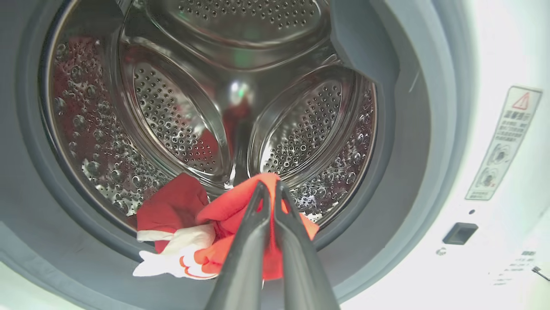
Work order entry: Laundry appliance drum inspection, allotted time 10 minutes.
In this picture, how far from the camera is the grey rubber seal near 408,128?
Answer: 106 millimeters
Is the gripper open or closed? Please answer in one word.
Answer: Closed
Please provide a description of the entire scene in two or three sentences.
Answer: The photograph looks into the perforated metal drum of a white front-loading washing machine with a grey inner rim. Two dark gripper fingers extend from the bottom of the picture toward red, orange and white fabric items lying at the lower edge of the opening. A label with a red warning triangle is visible on the white surface at the right.
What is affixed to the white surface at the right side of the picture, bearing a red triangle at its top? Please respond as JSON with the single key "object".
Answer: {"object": "warning label"}
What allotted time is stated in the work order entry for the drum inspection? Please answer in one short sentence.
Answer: The allotted time is 10 minutes.
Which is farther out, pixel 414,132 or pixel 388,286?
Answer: Pixel 388,286
